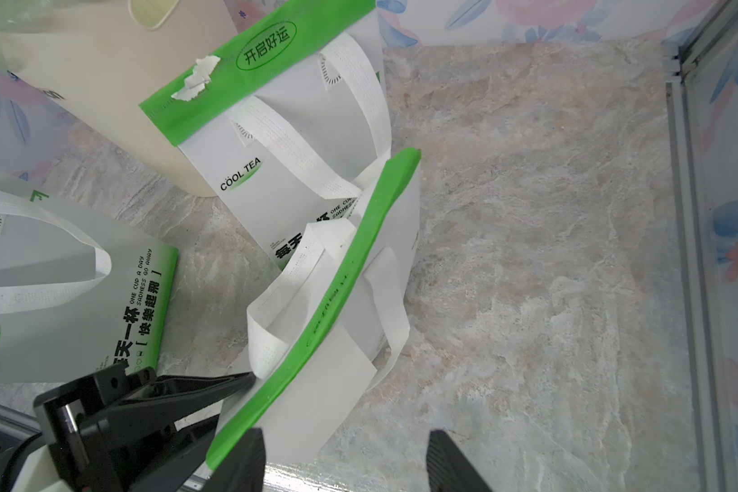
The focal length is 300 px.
(1) Please say if the torn white scrap at <195, 82> is on the left or right of the tool.
Solution: left
(2) How far forward is the torn white scrap at <195, 82>, measured from the fingertips along where the gripper points? Answer in meters.
Solution: 0.182
(3) In the camera's picture, would you move the gripper up or down to point at the torn white scrap at <195, 82>?
Solution: up
